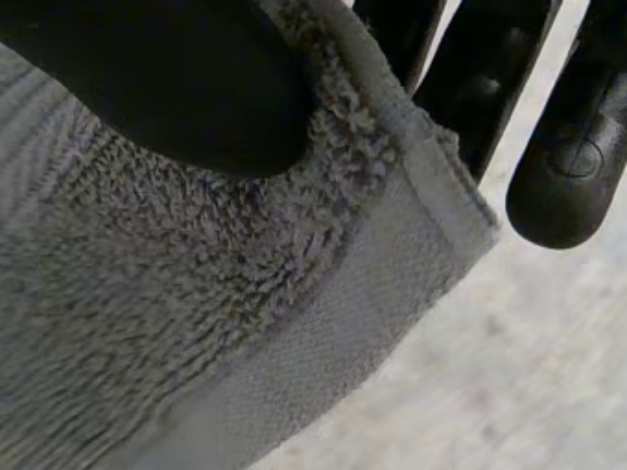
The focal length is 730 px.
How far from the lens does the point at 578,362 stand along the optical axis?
0.540 metres

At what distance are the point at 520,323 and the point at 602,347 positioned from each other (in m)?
0.066

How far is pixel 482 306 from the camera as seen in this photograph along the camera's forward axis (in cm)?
53.6

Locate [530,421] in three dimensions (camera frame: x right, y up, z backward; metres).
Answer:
(0.159, -0.137, -0.532)

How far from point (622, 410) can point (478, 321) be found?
0.129 meters

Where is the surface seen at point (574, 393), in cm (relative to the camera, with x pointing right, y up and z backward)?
(19.4, -11.8, -53.7)

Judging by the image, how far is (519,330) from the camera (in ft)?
1.763

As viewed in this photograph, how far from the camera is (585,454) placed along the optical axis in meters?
0.534

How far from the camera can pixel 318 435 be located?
51.5 cm

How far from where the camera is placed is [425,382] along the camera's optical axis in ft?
1.728

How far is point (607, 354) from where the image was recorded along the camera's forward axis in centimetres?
54.2

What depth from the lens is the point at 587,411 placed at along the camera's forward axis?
1.763 ft

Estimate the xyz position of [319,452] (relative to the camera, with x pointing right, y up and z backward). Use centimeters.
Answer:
(0.5, -15.4, -51.6)

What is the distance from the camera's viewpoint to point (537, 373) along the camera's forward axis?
0.536 metres
